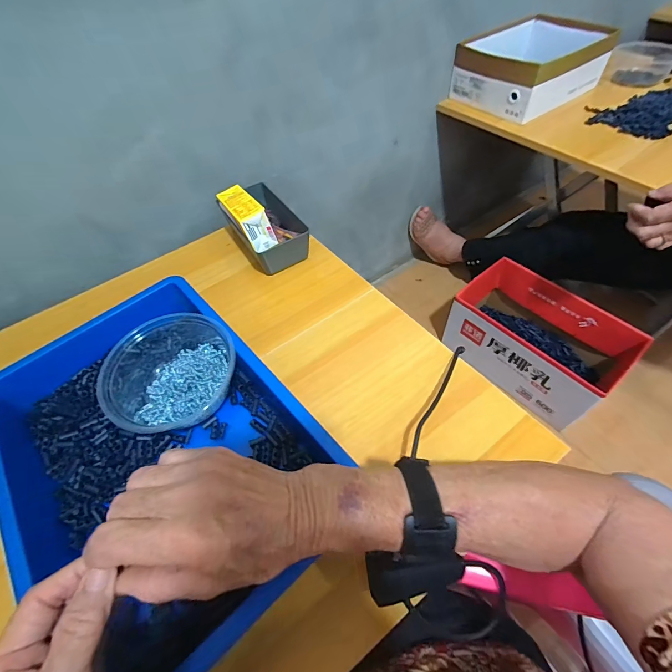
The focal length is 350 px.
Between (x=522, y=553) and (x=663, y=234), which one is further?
(x=663, y=234)

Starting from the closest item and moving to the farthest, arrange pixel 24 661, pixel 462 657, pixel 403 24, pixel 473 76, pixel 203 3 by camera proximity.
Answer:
pixel 24 661 → pixel 462 657 → pixel 203 3 → pixel 403 24 → pixel 473 76

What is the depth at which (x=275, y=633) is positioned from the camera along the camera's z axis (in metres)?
0.28

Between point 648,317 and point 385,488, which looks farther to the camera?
point 648,317

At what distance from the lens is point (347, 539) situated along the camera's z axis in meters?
0.22

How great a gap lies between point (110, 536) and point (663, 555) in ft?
0.98

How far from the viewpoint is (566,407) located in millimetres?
773

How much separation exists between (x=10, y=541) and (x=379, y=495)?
28.8cm

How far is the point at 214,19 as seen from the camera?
50.6cm

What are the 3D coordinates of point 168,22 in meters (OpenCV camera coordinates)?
(-0.233, -0.437, 0.483)

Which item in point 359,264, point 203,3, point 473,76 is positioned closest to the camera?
point 203,3

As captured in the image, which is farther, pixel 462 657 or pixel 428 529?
pixel 462 657

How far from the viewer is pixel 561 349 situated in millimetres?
929

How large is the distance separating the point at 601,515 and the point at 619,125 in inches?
33.07

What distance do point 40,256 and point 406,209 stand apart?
0.90 metres

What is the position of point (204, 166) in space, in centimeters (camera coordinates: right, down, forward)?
(-23.5, -30.2, 61.7)

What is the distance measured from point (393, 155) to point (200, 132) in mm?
497

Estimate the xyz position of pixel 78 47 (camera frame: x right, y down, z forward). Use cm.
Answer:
(-33.2, -37.2, 44.6)

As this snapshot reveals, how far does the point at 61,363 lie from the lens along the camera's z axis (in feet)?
1.43

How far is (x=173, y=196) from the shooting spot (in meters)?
0.61

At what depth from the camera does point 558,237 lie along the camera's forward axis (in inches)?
34.76

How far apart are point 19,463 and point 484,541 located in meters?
0.41

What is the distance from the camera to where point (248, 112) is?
0.61m
